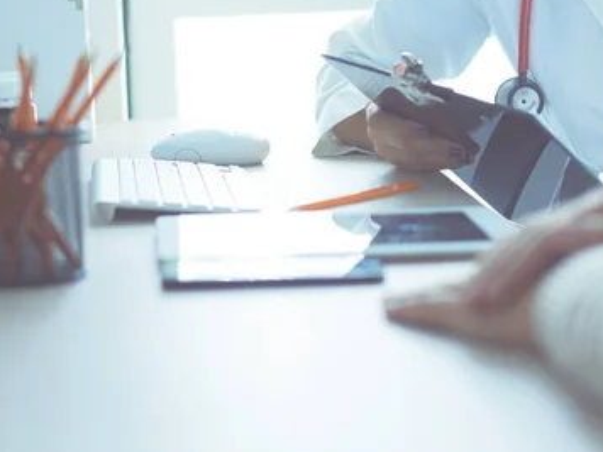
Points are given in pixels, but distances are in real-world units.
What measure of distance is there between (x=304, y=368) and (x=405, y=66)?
60cm

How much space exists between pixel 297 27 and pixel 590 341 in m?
2.40

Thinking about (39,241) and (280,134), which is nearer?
(39,241)

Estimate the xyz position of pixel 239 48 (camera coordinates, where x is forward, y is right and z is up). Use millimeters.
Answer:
(2918, -143, 411)

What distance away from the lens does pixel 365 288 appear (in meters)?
0.85

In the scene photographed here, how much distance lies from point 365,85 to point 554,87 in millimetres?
293

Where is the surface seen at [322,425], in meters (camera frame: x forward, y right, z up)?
(0.59, 0.01, -0.09)

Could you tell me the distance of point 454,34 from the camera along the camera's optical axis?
1.67m

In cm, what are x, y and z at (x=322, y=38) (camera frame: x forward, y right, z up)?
(292, 5, 44)

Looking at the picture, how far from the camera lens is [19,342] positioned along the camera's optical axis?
2.44 ft

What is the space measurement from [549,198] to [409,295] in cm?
35

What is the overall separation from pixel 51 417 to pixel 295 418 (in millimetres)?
119

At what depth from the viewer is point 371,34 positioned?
5.38 feet

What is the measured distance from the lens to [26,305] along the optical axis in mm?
826

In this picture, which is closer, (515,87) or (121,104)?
(515,87)

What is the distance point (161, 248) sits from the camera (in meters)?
0.96

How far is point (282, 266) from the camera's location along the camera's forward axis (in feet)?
2.93

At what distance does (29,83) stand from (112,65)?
0.07 metres

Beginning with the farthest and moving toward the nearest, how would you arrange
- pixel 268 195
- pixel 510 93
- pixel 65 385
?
pixel 510 93 > pixel 268 195 > pixel 65 385

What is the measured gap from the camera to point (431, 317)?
2.42ft

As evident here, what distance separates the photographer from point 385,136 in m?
1.35

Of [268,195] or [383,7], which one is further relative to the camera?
[383,7]

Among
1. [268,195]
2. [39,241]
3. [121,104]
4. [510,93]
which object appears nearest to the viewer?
[39,241]
